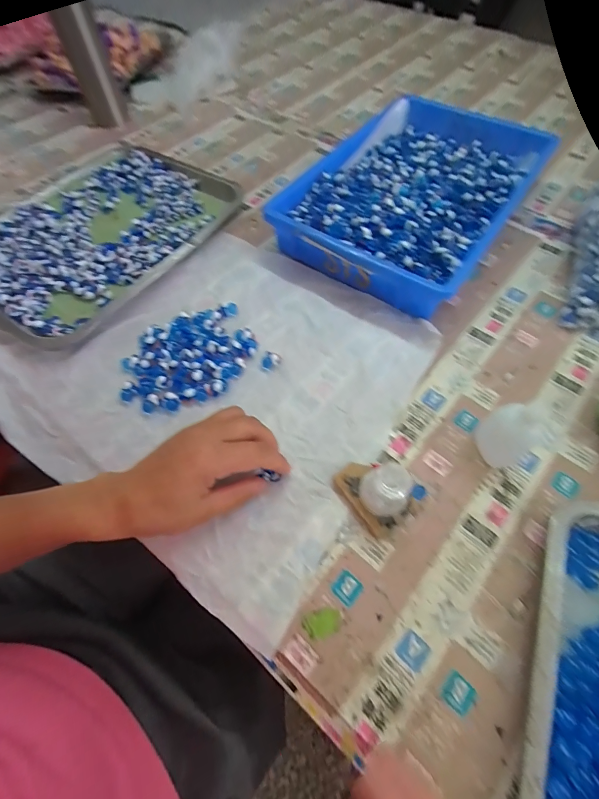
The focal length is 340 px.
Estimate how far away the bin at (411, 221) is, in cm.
47.3
